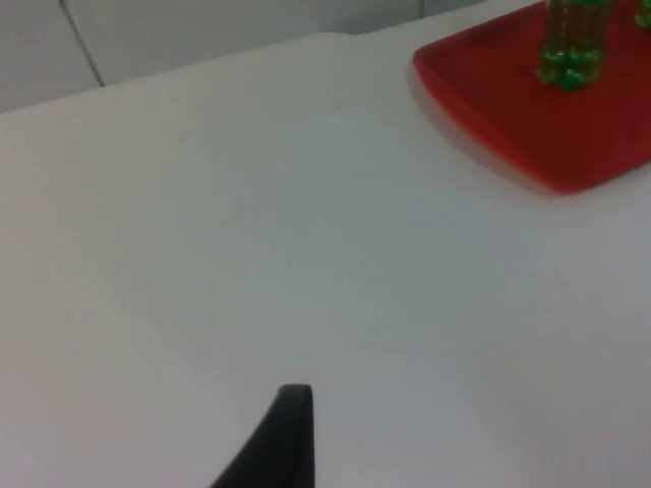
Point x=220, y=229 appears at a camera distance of 22.0in.
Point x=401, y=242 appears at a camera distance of 20.7in.
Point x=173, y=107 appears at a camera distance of 27.1in.
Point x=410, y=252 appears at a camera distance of 20.4in.
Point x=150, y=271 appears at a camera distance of 21.0in.
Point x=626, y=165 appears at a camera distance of 21.6in.
